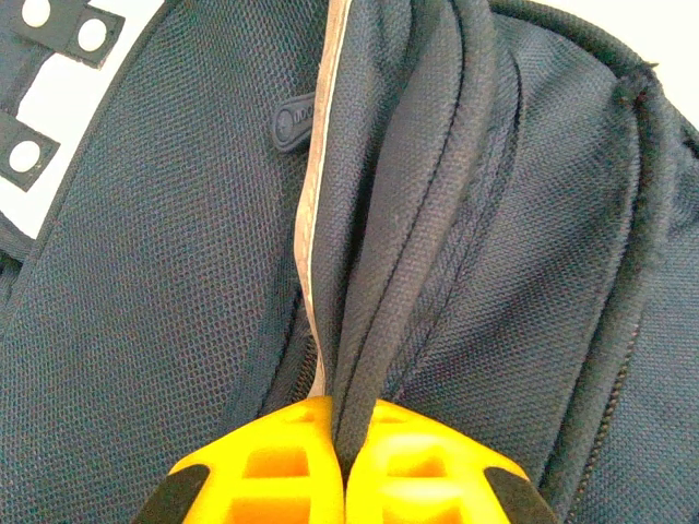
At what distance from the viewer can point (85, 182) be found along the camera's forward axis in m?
0.150

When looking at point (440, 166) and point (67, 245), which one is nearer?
point (440, 166)

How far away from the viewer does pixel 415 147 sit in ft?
0.265

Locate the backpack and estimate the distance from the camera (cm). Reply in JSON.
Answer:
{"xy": [165, 284], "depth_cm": 12.8}

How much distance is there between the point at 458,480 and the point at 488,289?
0.163 feet

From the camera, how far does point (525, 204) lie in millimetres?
104

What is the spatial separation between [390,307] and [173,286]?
78 mm

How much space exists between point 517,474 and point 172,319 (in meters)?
0.099

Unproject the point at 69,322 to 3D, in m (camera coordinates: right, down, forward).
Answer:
(-0.089, 0.019, 0.139)

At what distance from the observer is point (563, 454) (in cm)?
8.7

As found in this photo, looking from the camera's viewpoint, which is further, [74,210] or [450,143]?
[74,210]

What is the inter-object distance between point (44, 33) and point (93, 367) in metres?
0.155

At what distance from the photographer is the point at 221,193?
0.422 ft

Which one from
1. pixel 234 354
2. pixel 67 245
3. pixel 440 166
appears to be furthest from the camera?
pixel 67 245

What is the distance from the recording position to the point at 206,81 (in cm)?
13.9

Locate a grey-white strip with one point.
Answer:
(309,210)

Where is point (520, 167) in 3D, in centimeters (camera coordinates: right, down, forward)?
(4.4, -2.4, 10.6)

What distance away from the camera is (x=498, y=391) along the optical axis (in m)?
0.094

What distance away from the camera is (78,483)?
12.1cm
